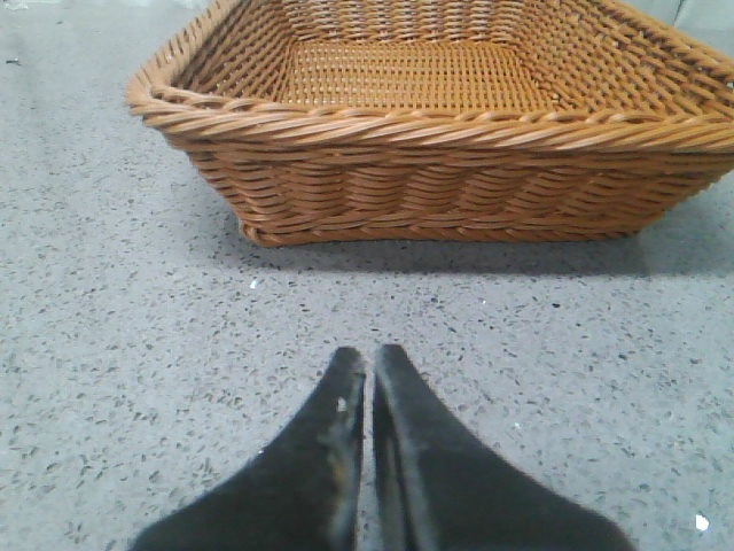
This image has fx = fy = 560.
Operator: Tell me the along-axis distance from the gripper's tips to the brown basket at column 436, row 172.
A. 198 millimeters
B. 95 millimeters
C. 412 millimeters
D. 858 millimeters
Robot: B. 95 millimeters
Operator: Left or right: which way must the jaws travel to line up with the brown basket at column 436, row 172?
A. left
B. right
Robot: B. right
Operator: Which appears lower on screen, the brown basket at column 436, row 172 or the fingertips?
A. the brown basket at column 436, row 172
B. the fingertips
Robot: B. the fingertips
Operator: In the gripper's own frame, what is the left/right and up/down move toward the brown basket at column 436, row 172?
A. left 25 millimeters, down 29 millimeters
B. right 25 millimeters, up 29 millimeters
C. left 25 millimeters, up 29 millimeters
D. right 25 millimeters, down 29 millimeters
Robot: B. right 25 millimeters, up 29 millimeters
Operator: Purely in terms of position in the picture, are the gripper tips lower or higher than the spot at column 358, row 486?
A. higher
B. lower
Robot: A. higher
